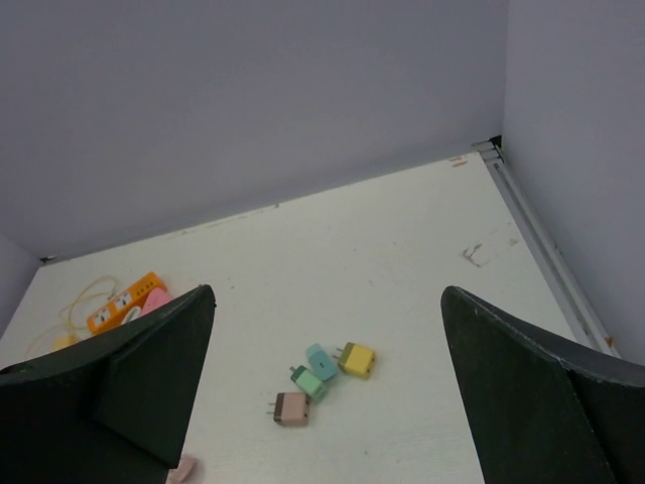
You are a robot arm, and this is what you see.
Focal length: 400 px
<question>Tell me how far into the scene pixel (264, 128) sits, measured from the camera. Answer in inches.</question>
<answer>30.9 in.</answer>
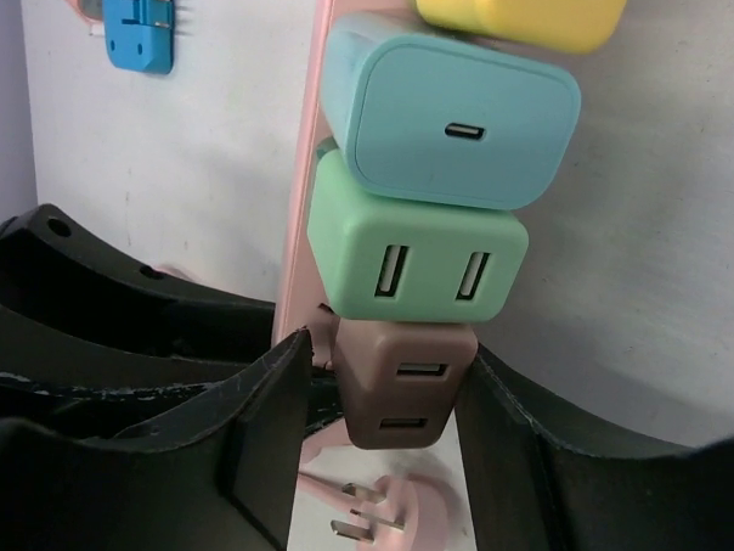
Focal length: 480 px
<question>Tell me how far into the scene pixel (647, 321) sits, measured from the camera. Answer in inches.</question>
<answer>4.8 in.</answer>
